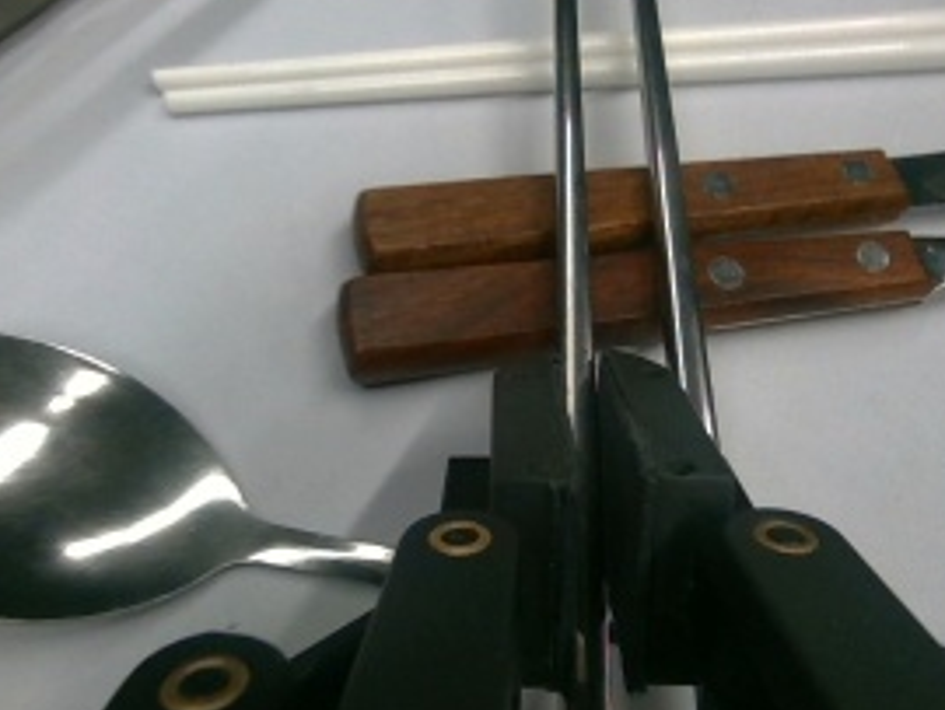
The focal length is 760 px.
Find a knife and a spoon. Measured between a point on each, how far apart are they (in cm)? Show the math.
Knife: pixel (463, 222), depth ≈ 12.3 cm
Spoon: pixel (8, 484), depth ≈ 9.5 cm
Offset across the image ≈ 6.7 cm
Depth offset = 12.3 − 9.5 = 2.8 cm
Total distance = √(offset across the image² + depth offset²) = √(6.7² + 2.8²) = 7.3 cm
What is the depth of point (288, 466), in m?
0.12
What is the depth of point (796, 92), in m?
0.16
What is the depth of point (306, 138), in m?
0.14
